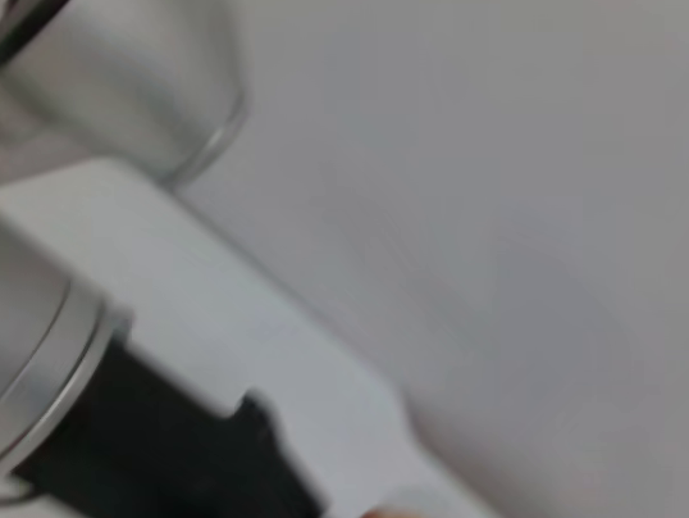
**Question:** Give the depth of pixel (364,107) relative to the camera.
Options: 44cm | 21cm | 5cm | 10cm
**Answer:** 44cm

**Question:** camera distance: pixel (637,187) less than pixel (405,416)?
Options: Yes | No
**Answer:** Yes

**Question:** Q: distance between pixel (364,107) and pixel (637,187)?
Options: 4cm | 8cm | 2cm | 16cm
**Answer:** 16cm

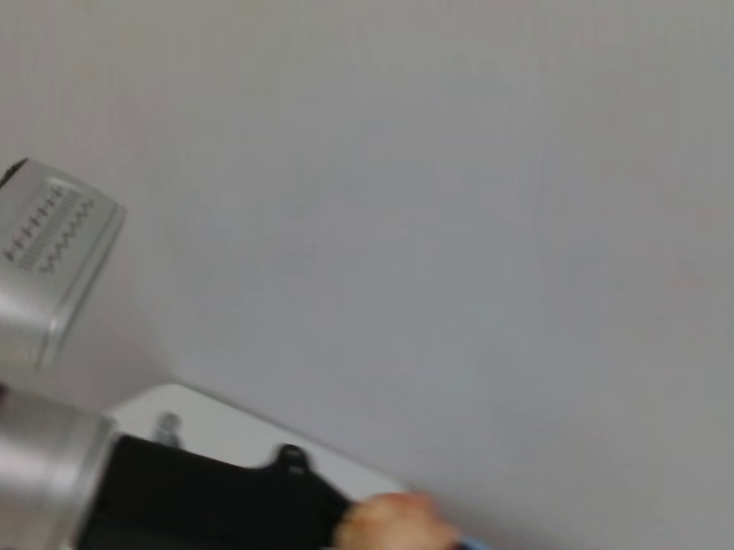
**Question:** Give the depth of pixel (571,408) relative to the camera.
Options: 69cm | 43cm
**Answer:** 43cm

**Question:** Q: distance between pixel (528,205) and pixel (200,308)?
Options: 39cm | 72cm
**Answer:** 39cm

